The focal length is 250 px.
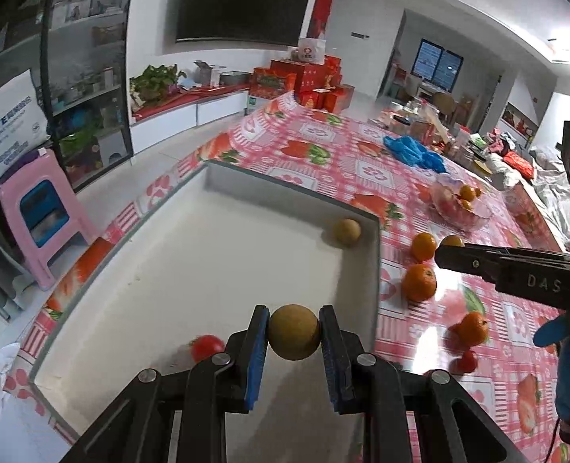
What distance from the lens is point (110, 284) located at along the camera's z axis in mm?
161

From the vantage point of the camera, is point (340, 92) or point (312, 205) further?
point (340, 92)

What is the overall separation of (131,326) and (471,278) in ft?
1.281

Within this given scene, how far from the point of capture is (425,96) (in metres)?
4.061

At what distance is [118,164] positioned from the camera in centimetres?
117.5

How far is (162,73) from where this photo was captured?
1226 mm

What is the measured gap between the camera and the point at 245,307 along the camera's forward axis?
18.7 centimetres

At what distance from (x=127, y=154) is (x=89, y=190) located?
32.1 cm

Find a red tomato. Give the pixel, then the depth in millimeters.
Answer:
(207, 347), 137 millimeters

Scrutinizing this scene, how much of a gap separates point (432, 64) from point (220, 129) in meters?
6.134

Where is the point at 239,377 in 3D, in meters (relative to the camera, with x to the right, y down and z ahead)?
(-0.015, 0.047, 0.068)

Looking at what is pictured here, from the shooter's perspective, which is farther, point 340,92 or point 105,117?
point 340,92

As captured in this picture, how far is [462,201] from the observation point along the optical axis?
344 mm

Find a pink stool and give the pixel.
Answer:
(41, 216)

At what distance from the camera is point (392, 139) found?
561 mm

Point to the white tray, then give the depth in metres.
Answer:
[181,264], 0.204 metres

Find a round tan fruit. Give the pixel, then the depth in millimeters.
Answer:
(294,331), 99 millimeters

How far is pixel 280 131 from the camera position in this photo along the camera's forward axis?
466 millimetres

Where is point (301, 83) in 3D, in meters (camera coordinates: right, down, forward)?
(0.133, -1.333, 1.918)

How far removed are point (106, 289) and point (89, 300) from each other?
0.020m

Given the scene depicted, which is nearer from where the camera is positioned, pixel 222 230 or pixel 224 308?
pixel 224 308
